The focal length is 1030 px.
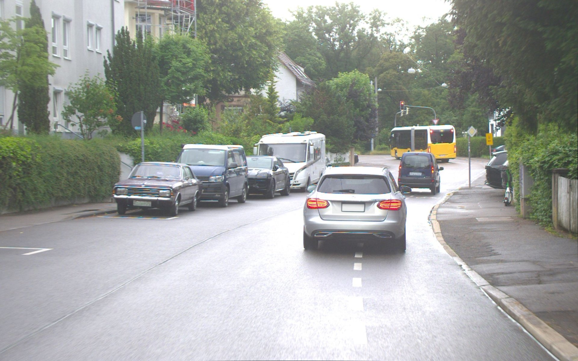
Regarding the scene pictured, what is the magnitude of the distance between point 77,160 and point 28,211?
2909 mm

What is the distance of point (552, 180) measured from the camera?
884 inches

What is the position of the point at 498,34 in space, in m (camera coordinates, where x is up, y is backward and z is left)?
(1.52, -11.10, -2.28)

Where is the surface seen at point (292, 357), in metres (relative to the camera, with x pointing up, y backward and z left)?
(-1.44, -8.29, -0.05)

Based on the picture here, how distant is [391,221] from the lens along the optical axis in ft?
54.3

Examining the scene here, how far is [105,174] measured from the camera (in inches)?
1251

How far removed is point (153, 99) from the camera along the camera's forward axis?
40224mm

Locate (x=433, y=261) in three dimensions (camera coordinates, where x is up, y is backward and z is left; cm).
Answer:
(-136, -1672, -238)

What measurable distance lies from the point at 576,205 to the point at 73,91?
24125 mm

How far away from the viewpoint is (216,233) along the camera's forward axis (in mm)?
21958

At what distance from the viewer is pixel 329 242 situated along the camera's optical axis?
16614 mm

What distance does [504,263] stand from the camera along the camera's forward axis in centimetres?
1641

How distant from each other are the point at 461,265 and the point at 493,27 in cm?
566

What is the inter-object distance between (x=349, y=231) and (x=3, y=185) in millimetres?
11453

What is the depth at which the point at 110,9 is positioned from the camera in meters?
43.2

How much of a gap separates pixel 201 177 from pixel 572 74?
2089 cm

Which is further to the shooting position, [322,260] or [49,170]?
[49,170]

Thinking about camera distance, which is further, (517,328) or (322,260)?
(322,260)

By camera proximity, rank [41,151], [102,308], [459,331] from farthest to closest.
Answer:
[41,151] > [102,308] > [459,331]

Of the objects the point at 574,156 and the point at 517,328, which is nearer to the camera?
the point at 517,328

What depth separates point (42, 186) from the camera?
87.4 feet

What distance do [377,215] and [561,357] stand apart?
27.7 ft

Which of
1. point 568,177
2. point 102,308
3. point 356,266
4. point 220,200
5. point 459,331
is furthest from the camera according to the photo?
point 220,200
